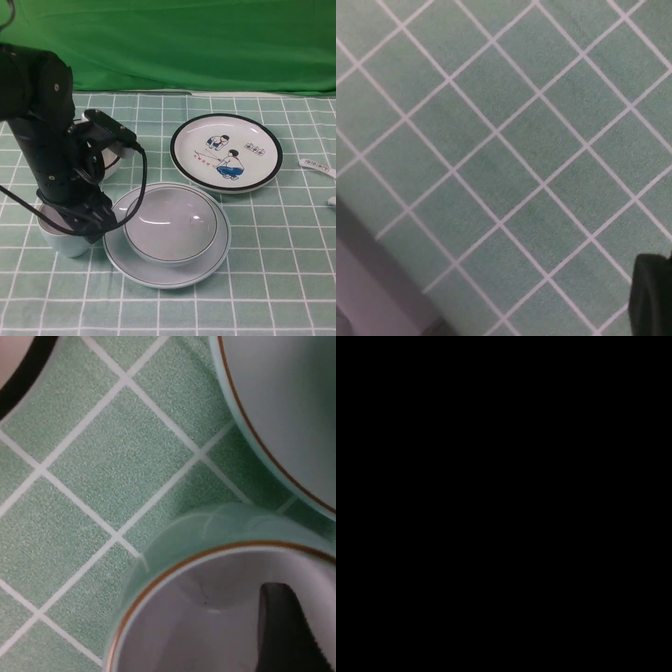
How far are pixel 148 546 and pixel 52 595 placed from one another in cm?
4.6

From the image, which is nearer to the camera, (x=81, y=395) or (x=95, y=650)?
(x=81, y=395)

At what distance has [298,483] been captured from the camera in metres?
0.14

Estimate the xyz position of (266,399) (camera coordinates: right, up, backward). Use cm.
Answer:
(3.2, 3.4, -13.6)

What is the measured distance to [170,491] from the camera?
0.16m

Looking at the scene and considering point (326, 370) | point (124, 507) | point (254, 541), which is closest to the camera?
point (254, 541)

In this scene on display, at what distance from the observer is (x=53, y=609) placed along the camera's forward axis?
0.17 metres

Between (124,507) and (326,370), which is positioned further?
(124,507)

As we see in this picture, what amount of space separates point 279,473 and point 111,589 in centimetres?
8.2

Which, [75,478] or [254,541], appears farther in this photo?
[75,478]

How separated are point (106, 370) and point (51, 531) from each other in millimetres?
64

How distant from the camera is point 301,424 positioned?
0.14 meters

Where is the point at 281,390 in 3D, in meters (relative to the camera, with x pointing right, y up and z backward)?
(0.038, 0.038, -0.138)

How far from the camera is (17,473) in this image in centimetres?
16.0

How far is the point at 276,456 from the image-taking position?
13.7cm

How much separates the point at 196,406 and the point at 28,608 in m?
0.10

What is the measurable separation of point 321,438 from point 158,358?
0.208 feet

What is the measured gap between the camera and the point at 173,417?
0.15 metres

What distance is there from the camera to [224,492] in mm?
161

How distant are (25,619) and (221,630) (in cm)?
8.0

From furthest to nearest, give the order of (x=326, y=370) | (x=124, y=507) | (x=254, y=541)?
(x=124, y=507) → (x=326, y=370) → (x=254, y=541)

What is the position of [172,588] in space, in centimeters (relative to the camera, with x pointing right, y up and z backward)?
(0.2, -3.2, -16.1)

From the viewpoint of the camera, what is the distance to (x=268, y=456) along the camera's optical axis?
0.14 m
